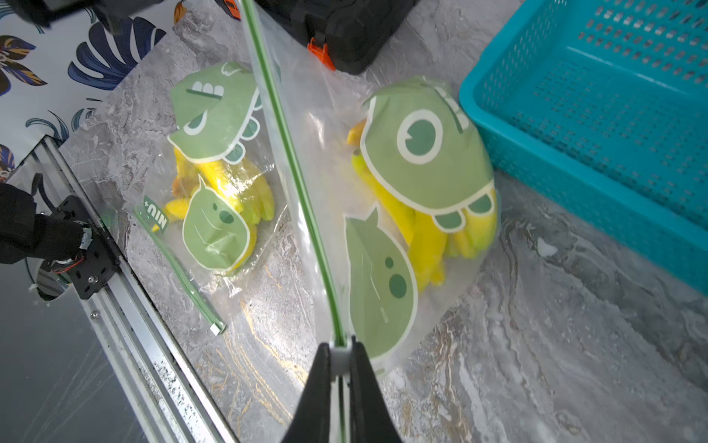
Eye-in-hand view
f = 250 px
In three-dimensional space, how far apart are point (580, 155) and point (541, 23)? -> Around 15.4 centimetres.
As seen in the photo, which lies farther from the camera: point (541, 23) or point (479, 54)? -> Point (479, 54).
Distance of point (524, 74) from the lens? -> Around 32.5 centimetres.
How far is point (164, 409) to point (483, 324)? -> Around 41.3 centimetres.
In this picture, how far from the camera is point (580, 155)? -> Around 30.6 centimetres.
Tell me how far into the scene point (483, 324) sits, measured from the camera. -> Around 28.0 centimetres.
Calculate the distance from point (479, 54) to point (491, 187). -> Around 26.1 centimetres.
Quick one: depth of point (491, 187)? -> Around 23.2 centimetres.
